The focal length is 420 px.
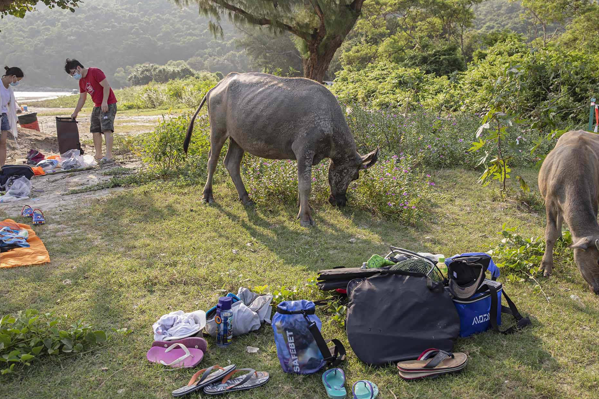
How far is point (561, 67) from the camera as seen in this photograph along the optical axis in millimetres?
8922

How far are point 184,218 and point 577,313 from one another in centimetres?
539

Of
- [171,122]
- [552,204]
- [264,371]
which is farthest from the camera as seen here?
[171,122]

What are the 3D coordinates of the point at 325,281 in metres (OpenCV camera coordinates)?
(0.26, 0.82, 4.18)

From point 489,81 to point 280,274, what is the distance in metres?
10.9

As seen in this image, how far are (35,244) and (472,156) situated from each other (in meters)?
8.60

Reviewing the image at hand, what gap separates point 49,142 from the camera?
12.3 m

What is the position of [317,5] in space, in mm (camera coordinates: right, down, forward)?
(613, -6617, 14348)

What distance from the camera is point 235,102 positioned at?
6917mm

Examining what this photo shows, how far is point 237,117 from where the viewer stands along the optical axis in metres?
6.81

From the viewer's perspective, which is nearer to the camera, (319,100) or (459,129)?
(319,100)

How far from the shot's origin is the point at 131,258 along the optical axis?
5365 millimetres

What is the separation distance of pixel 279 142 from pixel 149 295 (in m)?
3.11

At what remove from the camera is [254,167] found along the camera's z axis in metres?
8.07

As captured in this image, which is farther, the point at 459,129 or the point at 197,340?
the point at 459,129

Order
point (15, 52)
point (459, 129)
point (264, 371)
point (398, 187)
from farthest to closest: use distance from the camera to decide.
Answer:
point (15, 52) → point (459, 129) → point (398, 187) → point (264, 371)

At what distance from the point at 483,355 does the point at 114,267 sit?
413cm

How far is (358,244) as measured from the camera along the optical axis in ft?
18.9

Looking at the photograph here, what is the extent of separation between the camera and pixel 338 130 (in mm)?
6419

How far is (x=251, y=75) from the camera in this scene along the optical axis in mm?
7187

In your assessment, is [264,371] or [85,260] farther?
[85,260]

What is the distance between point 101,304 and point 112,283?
0.46 metres

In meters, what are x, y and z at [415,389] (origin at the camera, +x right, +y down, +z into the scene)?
(0.86, 1.39, 3.03)
